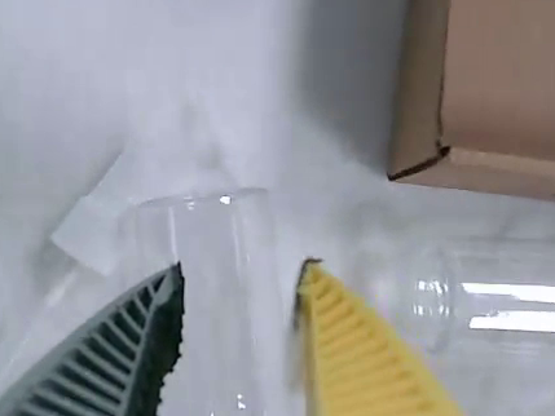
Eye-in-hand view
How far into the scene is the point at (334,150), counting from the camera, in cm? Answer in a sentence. That's 21.1 centimeters.
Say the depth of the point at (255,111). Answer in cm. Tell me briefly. 21.0 centimeters, roughly.
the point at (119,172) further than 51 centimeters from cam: nope
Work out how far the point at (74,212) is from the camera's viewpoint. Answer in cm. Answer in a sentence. It's about 20.1 centimeters away.
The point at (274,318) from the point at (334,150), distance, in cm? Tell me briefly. About 6.3 centimeters.
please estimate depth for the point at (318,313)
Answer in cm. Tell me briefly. 12.0 centimeters.
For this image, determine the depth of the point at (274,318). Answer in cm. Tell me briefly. Estimated at 20.3 centimeters.
